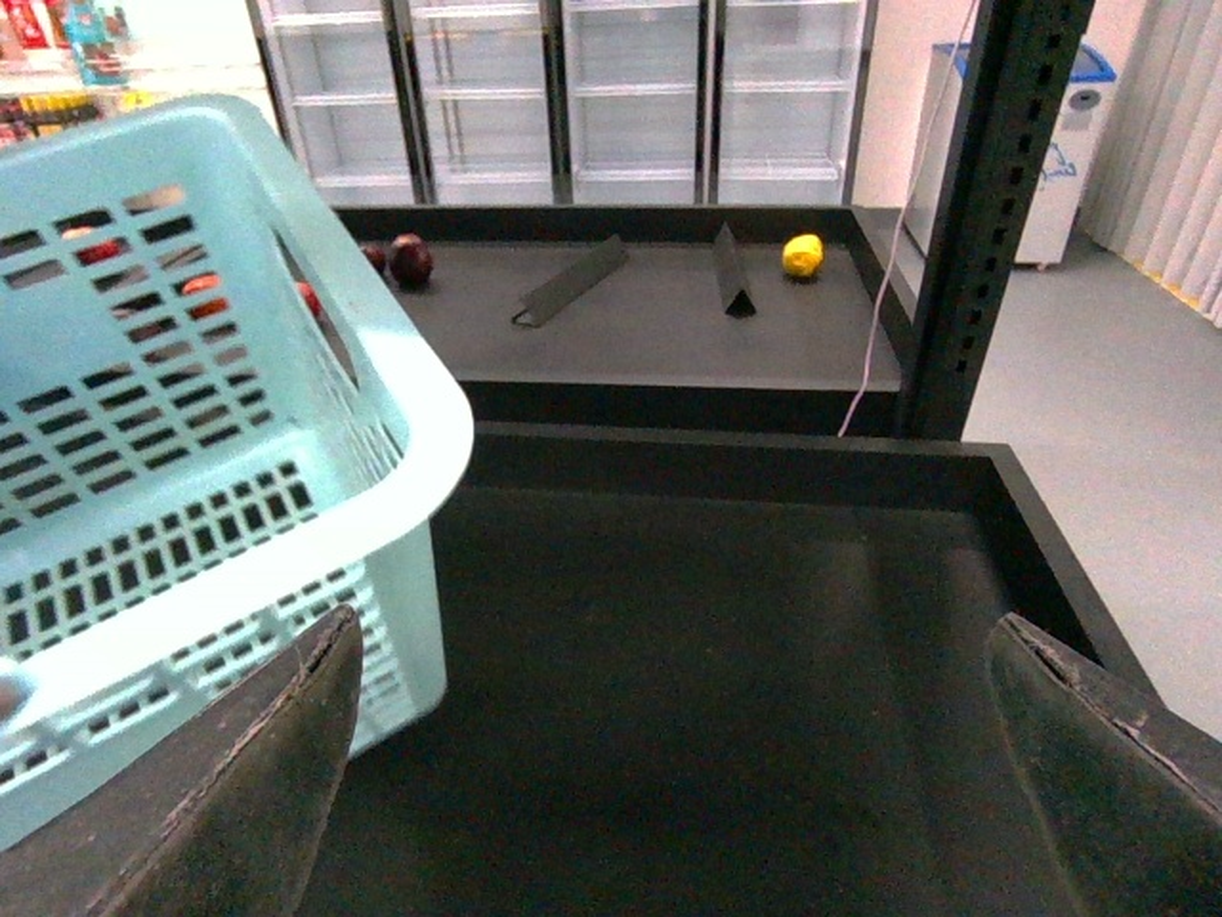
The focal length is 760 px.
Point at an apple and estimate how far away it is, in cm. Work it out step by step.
Position in the image: (409, 253)
Endpoints: (411, 234), (411, 287)
Size in the image = 287 − 234 = 53 px
Physical size ≈ 9.4 cm
Distance = focal length × physical size ÷ size in the image = 760 × 9.4 ÷ 53 = 134.8 cm
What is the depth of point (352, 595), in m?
0.276
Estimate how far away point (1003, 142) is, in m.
0.617
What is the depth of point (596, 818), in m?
0.510
